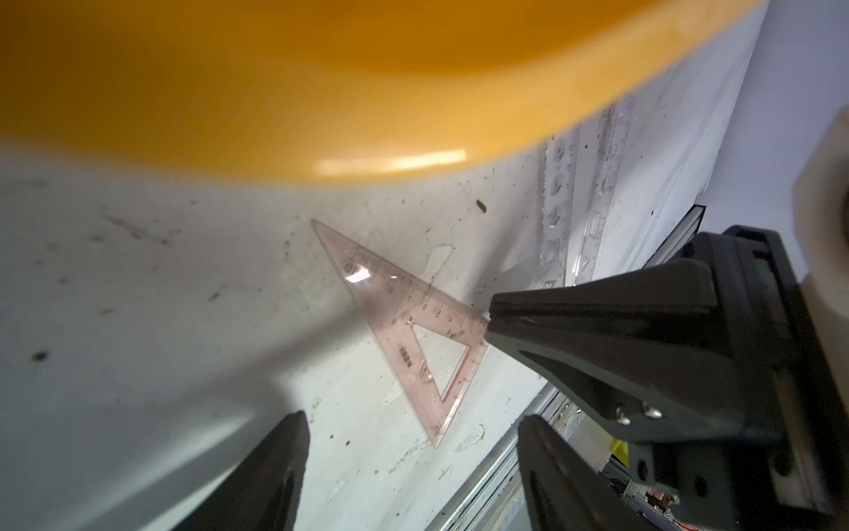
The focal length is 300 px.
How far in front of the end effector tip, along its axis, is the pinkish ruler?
33mm or so.
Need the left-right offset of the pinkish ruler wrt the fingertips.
For the pinkish ruler: 7mm to the left.
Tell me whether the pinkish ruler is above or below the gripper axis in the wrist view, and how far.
24mm up in the wrist view.
